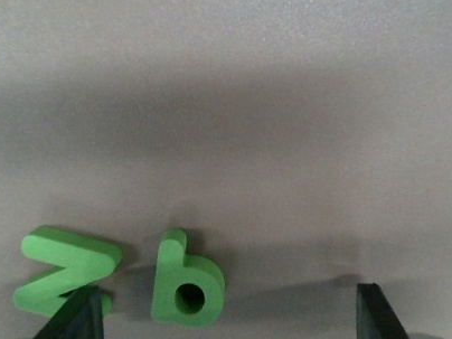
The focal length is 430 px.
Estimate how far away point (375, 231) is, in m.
0.146
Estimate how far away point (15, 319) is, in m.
0.157
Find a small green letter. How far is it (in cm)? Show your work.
Pixel: (187, 298)
Opposite edges: (156, 274), (224, 282)
Span in the image = sqrt((224 - 156)^2 + (282 - 274)^2) = 68 px
True span ≈ 2.3 cm
Depth = focal length * true span / span in the image = 430 * 2.3 / 68 = 14.5 cm
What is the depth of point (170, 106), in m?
0.138
